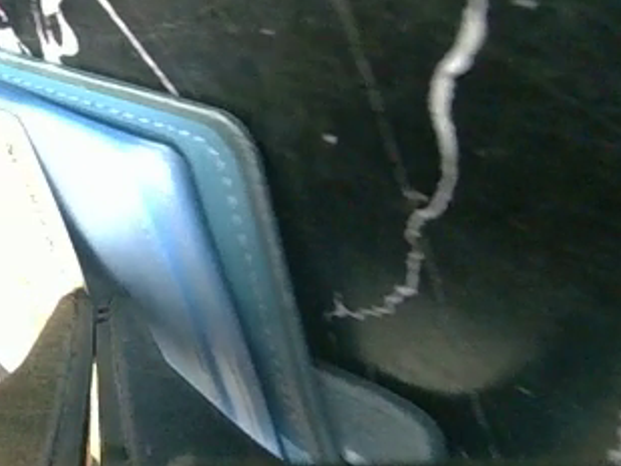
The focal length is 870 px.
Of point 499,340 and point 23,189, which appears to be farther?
point 23,189

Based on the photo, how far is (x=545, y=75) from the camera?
2.77 inches

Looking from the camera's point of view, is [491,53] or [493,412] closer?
[491,53]

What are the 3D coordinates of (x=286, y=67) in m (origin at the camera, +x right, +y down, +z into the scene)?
(-0.003, -0.017, 0.088)

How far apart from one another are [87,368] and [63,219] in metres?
0.042

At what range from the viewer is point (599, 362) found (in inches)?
3.47

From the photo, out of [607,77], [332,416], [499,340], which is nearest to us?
[607,77]

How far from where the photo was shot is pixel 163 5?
94 millimetres

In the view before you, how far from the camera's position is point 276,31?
0.281 feet

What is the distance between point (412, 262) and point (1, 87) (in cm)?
7.2

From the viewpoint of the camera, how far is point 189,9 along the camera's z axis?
92 mm

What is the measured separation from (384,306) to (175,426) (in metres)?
0.030

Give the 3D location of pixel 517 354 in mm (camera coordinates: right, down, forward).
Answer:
(20, 12, 96)

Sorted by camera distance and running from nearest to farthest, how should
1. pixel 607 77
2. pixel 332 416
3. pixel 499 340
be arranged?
pixel 607 77 → pixel 499 340 → pixel 332 416

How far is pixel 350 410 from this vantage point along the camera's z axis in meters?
0.125

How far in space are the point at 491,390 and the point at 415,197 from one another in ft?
0.086

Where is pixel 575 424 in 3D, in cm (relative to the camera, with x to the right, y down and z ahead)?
(2.6, 1.9, 9.7)

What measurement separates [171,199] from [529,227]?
0.157 ft

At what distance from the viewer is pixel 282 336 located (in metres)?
0.121

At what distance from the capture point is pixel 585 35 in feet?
0.216

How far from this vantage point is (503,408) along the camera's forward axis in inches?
4.08

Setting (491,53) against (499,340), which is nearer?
(491,53)

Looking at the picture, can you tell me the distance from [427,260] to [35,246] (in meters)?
0.089
